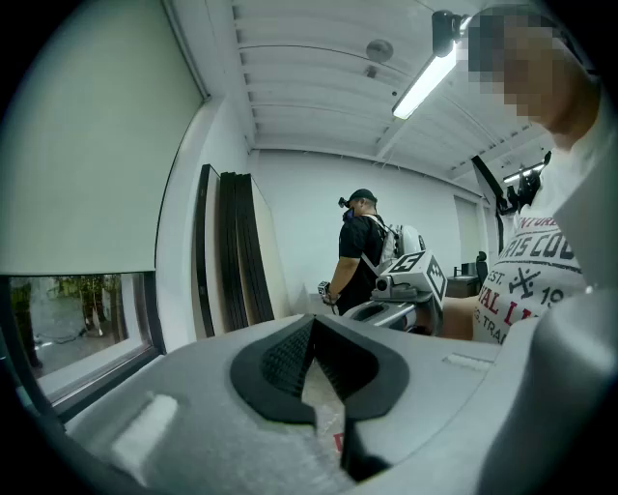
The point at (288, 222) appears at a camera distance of 6 ft.
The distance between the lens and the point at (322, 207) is 6 ft.
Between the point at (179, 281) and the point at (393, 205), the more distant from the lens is the point at (393, 205).
